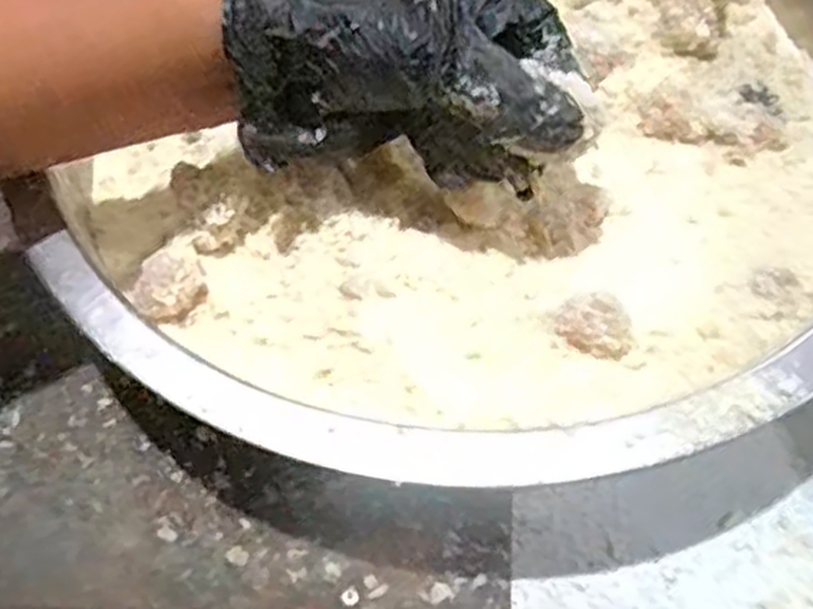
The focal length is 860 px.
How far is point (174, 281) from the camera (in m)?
0.326
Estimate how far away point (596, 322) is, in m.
0.304
